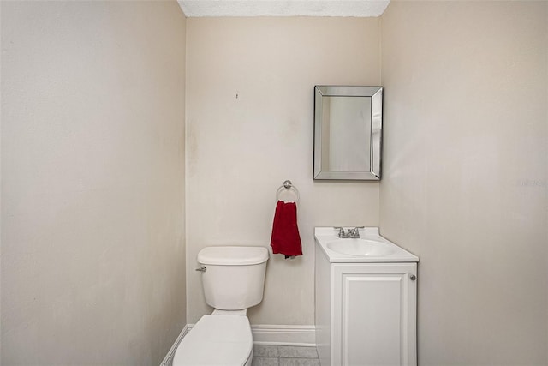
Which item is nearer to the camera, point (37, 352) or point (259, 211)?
point (37, 352)

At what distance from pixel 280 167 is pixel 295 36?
0.94 meters

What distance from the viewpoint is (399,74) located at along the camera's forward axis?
1.53 metres

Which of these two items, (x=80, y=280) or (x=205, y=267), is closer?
(x=80, y=280)

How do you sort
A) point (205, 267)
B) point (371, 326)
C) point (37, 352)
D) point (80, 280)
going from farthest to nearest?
1. point (205, 267)
2. point (371, 326)
3. point (80, 280)
4. point (37, 352)

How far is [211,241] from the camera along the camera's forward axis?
1848mm

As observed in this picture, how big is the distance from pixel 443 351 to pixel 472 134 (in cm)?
94

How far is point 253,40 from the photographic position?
181cm

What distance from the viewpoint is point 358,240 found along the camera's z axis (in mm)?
1713

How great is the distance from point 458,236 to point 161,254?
148 cm

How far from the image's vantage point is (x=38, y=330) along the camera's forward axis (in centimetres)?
72

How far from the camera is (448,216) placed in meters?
1.09

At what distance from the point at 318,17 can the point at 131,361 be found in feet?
7.57

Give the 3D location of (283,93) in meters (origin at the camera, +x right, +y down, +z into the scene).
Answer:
(0.07, -0.64, 1.82)

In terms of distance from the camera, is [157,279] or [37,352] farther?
[157,279]

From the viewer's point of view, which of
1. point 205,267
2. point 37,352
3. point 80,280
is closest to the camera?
point 37,352

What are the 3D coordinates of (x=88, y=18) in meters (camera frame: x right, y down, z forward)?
(-0.65, -0.58, 0.90)

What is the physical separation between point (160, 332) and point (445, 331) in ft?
4.79

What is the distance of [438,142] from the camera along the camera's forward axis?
115cm

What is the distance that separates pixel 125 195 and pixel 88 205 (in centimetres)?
21

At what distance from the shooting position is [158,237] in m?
1.43

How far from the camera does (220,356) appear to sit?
1.13 metres

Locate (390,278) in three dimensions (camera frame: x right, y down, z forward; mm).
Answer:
(601, 488, 1306)
